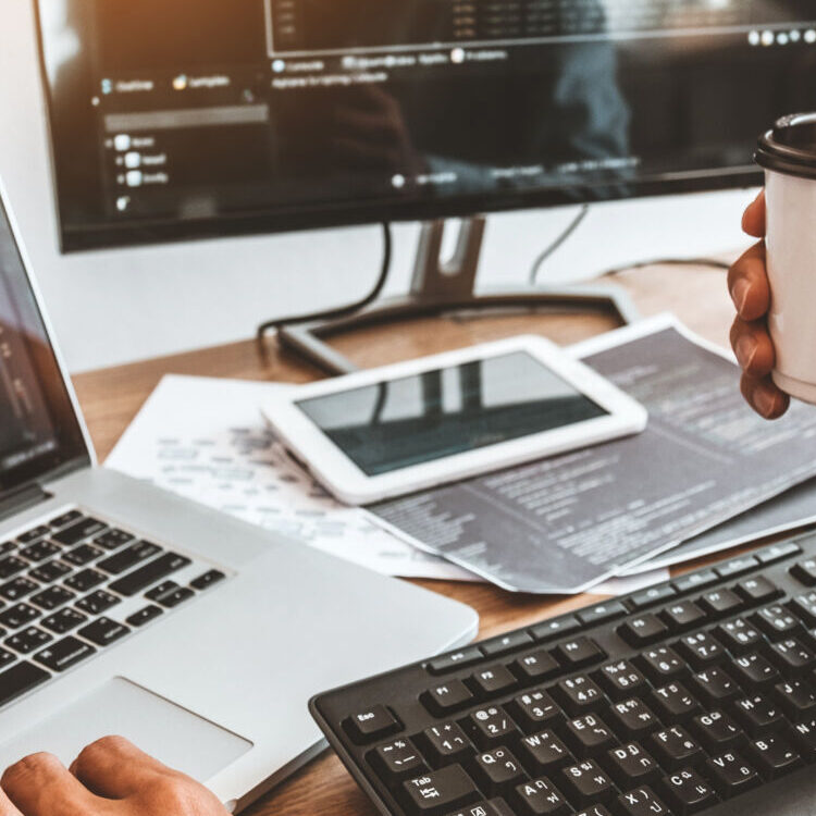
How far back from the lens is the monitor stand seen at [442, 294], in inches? 47.4 inches
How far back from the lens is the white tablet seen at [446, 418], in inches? 39.4 inches
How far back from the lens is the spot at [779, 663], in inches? 27.7 inches
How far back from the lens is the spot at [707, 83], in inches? 43.7 inches
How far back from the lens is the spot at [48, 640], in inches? 29.7 inches
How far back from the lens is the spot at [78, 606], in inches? 30.6 inches
